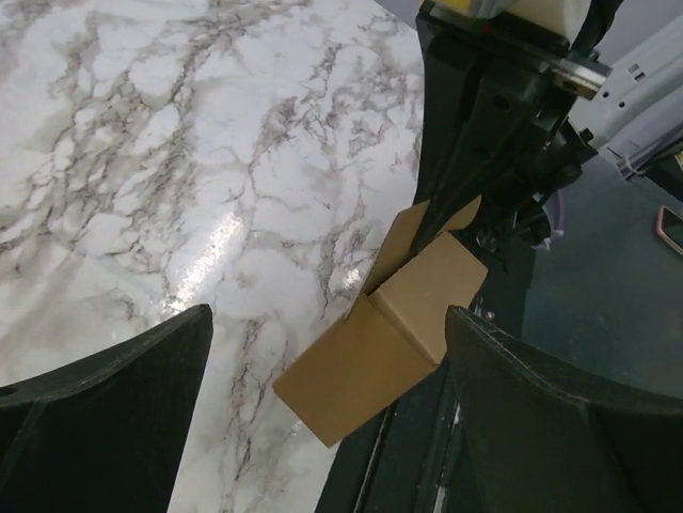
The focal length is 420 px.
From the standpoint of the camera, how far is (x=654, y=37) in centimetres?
40.7

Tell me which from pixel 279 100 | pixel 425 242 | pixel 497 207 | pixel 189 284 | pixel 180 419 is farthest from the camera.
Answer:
pixel 497 207

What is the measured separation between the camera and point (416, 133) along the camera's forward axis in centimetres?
56.7

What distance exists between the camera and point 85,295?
1.053 feet

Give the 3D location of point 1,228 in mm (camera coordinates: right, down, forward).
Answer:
(-263, -26, 317)

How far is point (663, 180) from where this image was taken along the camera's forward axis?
30.15 inches

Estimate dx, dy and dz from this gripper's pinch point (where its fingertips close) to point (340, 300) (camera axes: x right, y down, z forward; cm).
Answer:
(0.3, 2.0, 26.1)

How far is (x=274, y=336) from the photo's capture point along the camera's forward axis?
14.52 inches

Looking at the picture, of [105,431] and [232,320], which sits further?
[232,320]

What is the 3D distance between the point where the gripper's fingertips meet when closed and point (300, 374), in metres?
0.103

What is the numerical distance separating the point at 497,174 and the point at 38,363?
328 millimetres

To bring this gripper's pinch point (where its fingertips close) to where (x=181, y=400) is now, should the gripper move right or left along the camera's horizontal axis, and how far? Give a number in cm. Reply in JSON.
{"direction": "left", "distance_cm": 4.1}

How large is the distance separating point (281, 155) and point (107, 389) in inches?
15.72

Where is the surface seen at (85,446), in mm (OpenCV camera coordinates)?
(-48, 35, 77)

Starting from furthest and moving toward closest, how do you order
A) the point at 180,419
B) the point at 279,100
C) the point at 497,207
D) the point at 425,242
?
the point at 497,207 → the point at 279,100 → the point at 425,242 → the point at 180,419

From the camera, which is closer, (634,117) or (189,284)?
(189,284)

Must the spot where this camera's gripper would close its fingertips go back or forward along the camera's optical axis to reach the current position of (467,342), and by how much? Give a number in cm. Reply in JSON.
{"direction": "back", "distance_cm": 2.6}

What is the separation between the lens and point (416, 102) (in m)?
0.597

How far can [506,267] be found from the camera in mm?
519

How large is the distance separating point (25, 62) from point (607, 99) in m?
0.561

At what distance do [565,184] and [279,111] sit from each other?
13.22 inches

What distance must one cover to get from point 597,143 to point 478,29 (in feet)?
1.129

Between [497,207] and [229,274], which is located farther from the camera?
[497,207]

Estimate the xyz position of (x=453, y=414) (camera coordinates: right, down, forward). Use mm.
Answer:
(106, 148, 406)

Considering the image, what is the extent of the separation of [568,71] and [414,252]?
0.131m

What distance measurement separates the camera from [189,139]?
41.8 cm

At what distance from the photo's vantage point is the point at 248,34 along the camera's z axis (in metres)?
0.516
